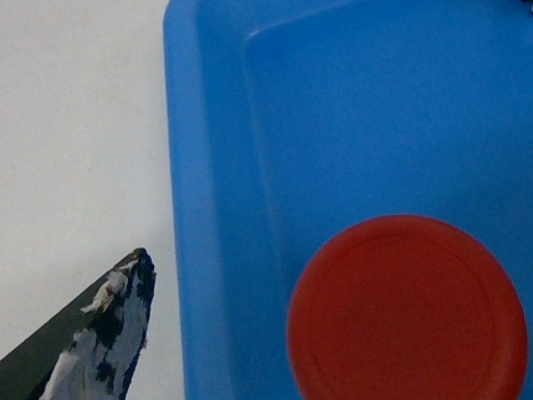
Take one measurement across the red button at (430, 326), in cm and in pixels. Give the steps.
Actual size ≈ 3.8 cm
Edges: (287, 326), (526, 326)
Size in the image = 526 − 287 = 239 px
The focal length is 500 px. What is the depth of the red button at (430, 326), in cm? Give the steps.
Depth = focal length × actual size ÷ size in the image = 500 × 3.8 ÷ 239 = 7.9 cm
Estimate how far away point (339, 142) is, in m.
0.186
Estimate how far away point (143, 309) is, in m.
0.097
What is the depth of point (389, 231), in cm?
8.6
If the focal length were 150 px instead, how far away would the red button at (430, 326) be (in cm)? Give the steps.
Depth = focal length × actual size ÷ size in the image = 150 × 3.8 ÷ 239 = 2.4 cm
